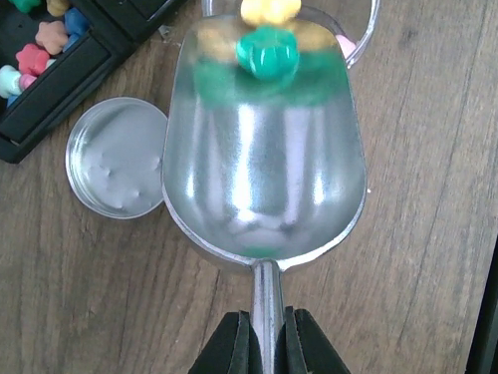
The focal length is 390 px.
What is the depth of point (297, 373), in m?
0.065
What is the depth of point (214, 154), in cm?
11.4
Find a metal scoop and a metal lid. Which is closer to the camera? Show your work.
Metal scoop: at (265, 166), depth ~ 11.4 cm
Metal lid: at (117, 139), depth ~ 28.9 cm
Compare the depths: 11.4 < 28.9
Closer to the camera: metal scoop
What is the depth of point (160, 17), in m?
0.257
